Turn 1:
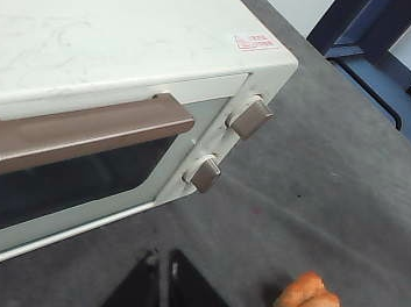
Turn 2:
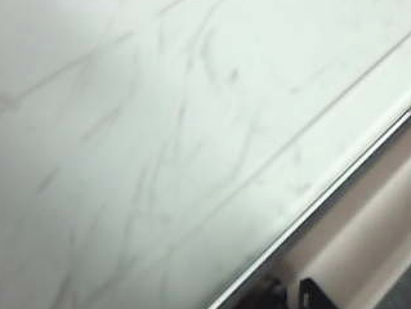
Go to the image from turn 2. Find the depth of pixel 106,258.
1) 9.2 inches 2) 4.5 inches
2
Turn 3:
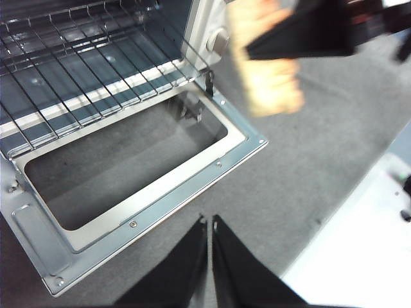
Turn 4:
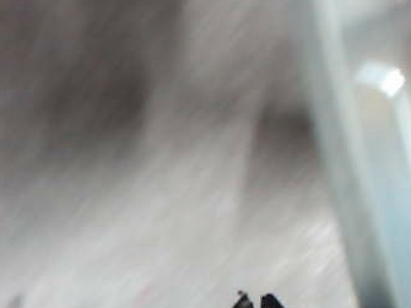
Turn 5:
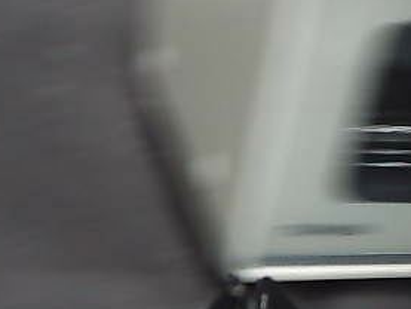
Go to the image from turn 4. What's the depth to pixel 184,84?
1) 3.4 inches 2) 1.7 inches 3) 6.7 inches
3
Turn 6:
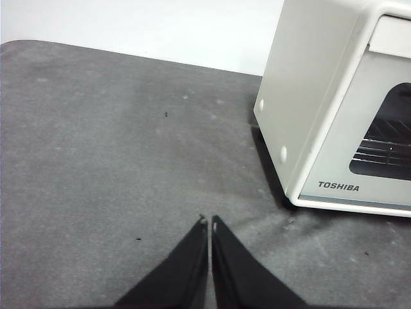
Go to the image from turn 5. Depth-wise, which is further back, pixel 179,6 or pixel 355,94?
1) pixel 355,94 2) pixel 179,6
2
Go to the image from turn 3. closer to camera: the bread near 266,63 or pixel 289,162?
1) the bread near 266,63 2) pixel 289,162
1
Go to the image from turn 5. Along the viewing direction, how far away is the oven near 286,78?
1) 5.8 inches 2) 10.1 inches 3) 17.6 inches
2
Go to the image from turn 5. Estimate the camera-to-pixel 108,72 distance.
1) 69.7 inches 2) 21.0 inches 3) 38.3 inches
2
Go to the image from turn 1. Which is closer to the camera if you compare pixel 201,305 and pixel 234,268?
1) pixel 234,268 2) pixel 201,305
2
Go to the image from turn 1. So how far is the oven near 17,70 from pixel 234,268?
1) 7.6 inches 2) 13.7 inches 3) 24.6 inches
2
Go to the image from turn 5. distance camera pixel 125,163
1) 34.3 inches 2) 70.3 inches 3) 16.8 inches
3
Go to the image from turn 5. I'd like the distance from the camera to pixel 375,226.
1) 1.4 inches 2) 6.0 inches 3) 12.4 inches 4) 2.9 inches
3
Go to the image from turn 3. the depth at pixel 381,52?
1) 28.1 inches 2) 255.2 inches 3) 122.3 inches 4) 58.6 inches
1
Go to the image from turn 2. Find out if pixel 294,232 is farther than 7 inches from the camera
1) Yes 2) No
2
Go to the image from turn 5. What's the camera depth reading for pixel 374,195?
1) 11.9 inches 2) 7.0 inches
1
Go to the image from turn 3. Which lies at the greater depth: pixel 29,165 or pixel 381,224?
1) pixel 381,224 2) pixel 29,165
1
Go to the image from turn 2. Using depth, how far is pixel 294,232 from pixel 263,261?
0.4 inches
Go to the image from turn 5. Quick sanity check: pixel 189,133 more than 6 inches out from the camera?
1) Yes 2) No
1
